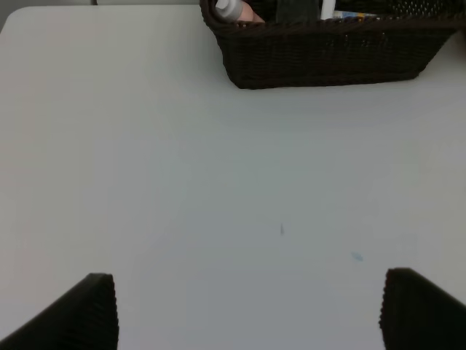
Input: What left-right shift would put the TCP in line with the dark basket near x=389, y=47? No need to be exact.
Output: 0.15 m right.
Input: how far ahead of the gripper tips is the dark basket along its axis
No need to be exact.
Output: Approx. 0.37 m.
